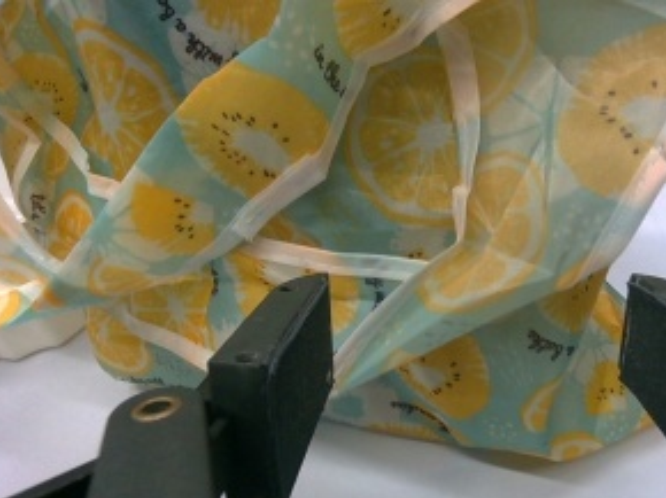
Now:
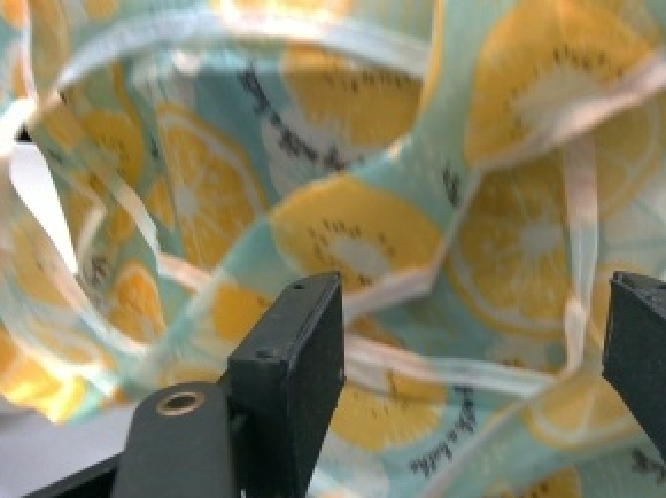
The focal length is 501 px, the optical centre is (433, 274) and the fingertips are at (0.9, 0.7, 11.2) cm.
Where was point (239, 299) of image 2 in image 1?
[157, 199]
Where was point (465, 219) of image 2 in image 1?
[355, 112]
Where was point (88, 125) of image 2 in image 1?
[21, 69]
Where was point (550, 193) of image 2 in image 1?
[440, 94]
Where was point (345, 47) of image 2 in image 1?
out of view
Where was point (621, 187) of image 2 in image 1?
[500, 82]
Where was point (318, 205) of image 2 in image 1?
[214, 95]
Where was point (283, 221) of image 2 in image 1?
[188, 117]
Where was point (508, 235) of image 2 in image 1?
[405, 134]
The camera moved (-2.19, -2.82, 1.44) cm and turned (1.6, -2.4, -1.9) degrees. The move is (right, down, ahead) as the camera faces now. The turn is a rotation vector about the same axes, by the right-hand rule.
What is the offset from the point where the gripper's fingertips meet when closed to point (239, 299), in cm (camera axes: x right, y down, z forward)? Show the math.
In image 1: (157, 199)
Lens distortion: small
Without the rotation = (157, 199) rotated by (-1.6, 2.4, 1.9) degrees = (187, 206)
Shift in y = 206 - 299 = -93 px
Pixels from centre = 206 - 274 = -68 px
Depth = (focal length * move down - pixels from centre * move ahead) / shift = (501 * (-2.82) - (-68) * 1.44) / (-93) = (-1412.82 - (-97.92)) / (-93) = -1314.9 / (-93) = 14.1 cm
Right of the camera = (x - centre x) * depth / focal length = (239 - 433) * 14.1 / 501 = -5.5 cm
Down from the camera = (y - centre y) * depth / focal length = (299 - 274) * 14.1 / 501 = 0.7 cm
From the fingertips = (right, down, depth) - fingertips = (-5.5, 0.7, 14.1) - (0.9, 0.7, 11.2) = (-6.4, 0.0, 2.9) cm
Between the fingers? no
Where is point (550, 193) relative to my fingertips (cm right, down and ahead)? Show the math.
In image 1: (440, 94)
Lens distortion: small
Without the rotation = (440, 94) rotated by (-1.6, 2.4, 1.9) degrees = (467, 110)
Shift in x = 467 - 550 = -83 px
Pixels from centre = 467 - 433 = 34 px
Depth = (focal length * move right - pixels from centre * move ahead) / shift = (501 * (-2.19) - 34 * 1.44) / (-83) = (-1097.19 - 48.96) / (-83) = -1146.15 / (-83) = 13.8 cm
Right of the camera = (x - centre x) * depth / focal length = (550 - 433) * 13.8 / 501 = 3.2 cm
Down from the camera = (y - centre y) * depth / focal length = (193 - 274) * 13.8 / 501 = -2.2 cm
From the fingertips = (right, down, depth) - fingertips = (3.2, -2.2, 13.8) - (0.9, 0.7, 11.2) = (2.3, -2.9, 2.6) cm
Between the fingers? no
